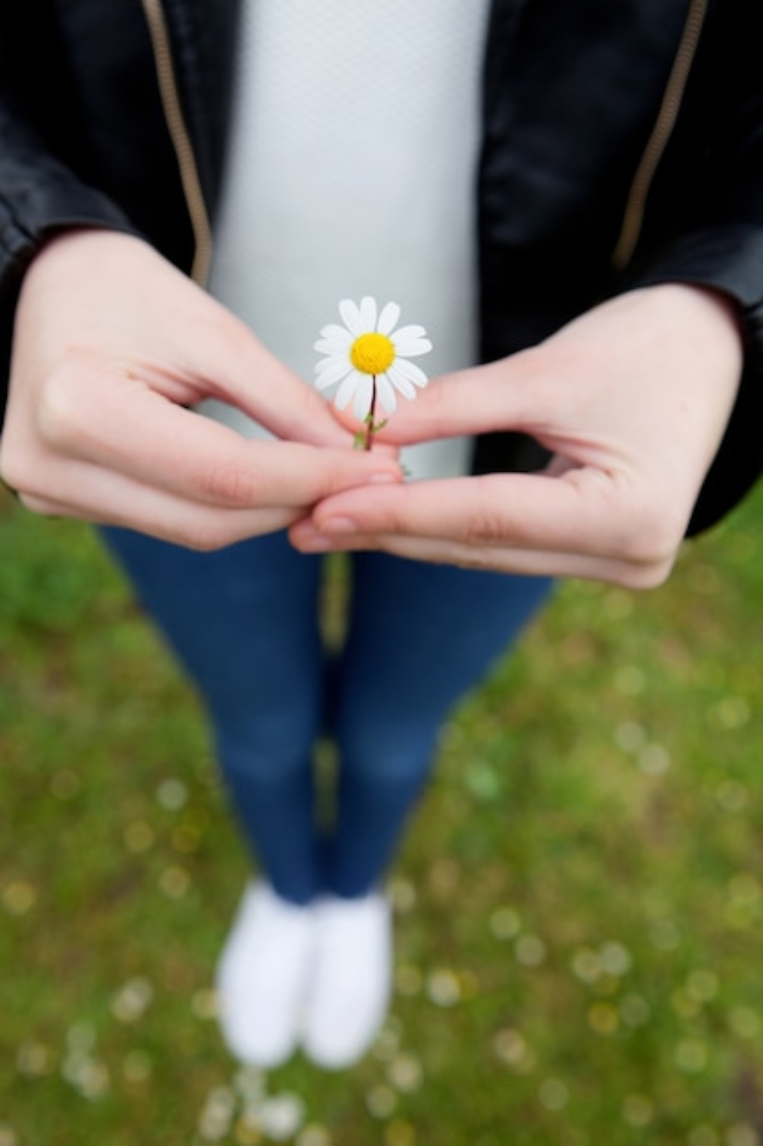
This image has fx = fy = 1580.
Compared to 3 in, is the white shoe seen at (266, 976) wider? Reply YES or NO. YES
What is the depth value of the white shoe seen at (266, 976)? 164.3 cm
